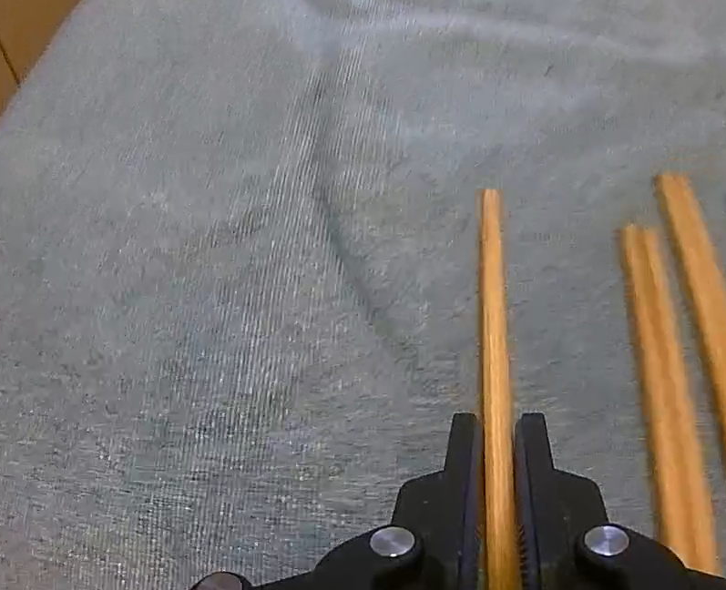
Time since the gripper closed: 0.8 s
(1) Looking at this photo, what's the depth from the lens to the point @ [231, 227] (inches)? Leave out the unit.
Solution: 6.5
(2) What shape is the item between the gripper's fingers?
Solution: Long, thin and straight
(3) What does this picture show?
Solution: A black two-fingered gripper is around a thin wooden stick above a grey-blue cloth, with more wooden sticks lying to the right.
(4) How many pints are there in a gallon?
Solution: 8 pints
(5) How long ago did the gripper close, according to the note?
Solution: 0.8 s
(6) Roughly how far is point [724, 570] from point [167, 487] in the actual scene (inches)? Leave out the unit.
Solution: 5.8
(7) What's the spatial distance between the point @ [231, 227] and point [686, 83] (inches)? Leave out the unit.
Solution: 7.5
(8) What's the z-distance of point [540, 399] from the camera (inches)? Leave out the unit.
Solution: 5.4
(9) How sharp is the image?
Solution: It is somewhat soft and grainy, with the items on the right looking blurry.
